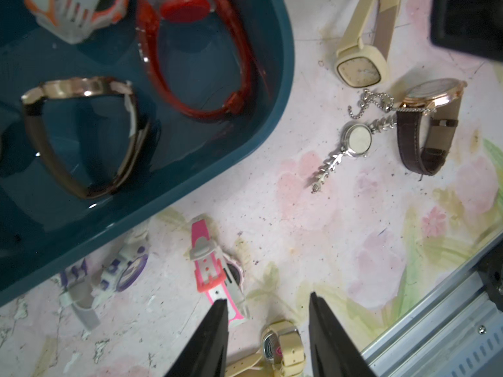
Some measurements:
Please identify whether the purple watch at (x=124, y=271) or the cream buckled watch at (x=282, y=340) is farther from the gripper's fingertips. purple watch
Lateral alignment with the pink-and-white watch at (x=215, y=264): which direction should the gripper move? left
To reach the pink-and-white watch at (x=215, y=264) in this image, which way should the cream buckled watch at (x=282, y=340) go vertically? up
